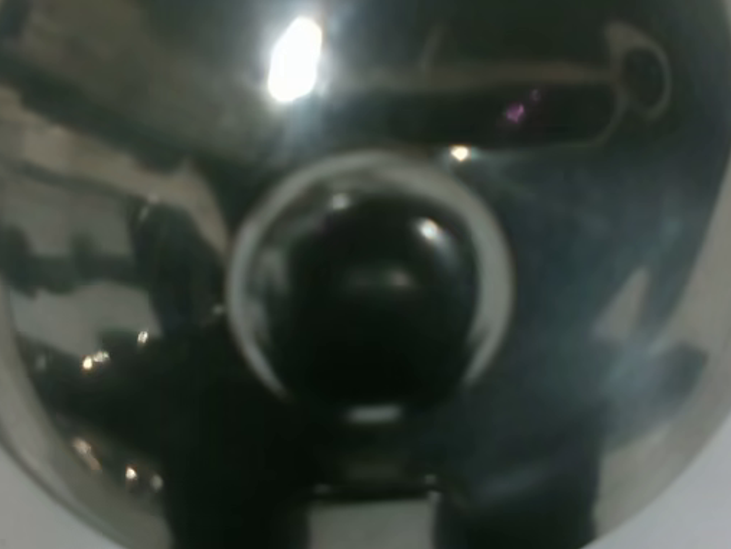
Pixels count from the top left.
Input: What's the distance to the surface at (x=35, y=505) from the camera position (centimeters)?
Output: 21.8
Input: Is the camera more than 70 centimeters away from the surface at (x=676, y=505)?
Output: No.
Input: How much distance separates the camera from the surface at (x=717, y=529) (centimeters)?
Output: 31.8
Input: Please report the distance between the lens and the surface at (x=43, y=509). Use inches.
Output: 8.7
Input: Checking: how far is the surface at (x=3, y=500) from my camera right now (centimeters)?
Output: 21.1
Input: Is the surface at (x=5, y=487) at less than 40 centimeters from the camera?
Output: Yes.
